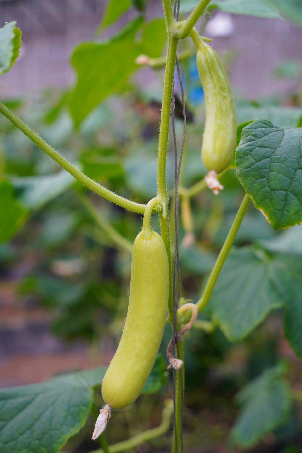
Question: How long is the hairy stem located at [220, 259] in reality? No need to be exact.
Answer: around 11 centimetres

Question: Length of the hanging cucumber located at [140, 319] (longest side)? No need to be exact.
Answer: That's around 14 centimetres.

Question: Calculate the distance from the cucumber stem located at [148, 218] to the hairy stem located at [220, 259]. No need to be exact.
Answer: roughly 9 centimetres

